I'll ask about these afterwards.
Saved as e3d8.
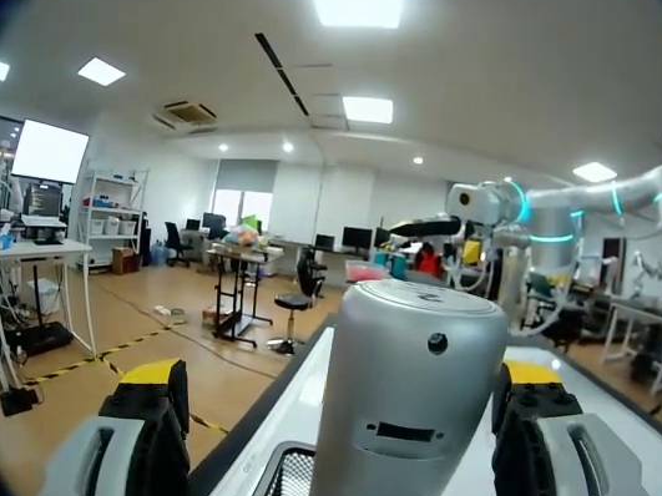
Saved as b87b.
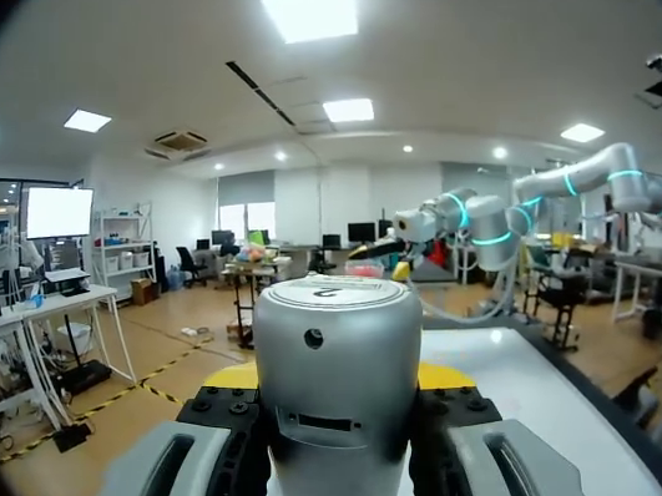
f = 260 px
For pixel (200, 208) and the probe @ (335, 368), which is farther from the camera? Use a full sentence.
Given pixel (200, 208) and the probe @ (335, 368), the farther one from the lens is pixel (200, 208).
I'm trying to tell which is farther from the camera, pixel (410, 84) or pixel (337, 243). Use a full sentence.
Between pixel (410, 84) and pixel (337, 243), the more distant from the lens is pixel (337, 243).
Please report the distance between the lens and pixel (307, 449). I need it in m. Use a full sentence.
The scene depth at pixel (307, 449) is 0.06 metres.
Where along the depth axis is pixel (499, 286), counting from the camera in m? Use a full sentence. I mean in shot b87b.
The camera is separated from pixel (499, 286) by 1.93 metres.
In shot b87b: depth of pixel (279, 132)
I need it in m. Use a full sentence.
The picture puts pixel (279, 132) at a depth of 3.81 metres.
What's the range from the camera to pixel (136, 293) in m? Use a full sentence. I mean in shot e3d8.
From where the picture was taken, pixel (136, 293) is about 2.53 metres away.
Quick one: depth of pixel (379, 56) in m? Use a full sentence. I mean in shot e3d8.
Pixel (379, 56) sits 1.88 metres from the camera.
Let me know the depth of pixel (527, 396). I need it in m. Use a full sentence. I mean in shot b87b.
Along the camera's viewing axis, pixel (527, 396) is 0.32 metres out.
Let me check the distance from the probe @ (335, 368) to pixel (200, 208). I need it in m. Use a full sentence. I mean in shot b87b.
The actual distance between the probe @ (335, 368) and pixel (200, 208) is close to 6.07 metres.
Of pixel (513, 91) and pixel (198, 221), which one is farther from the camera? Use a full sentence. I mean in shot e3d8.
Between pixel (198, 221) and pixel (513, 91), the object deeper in the scene is pixel (198, 221).
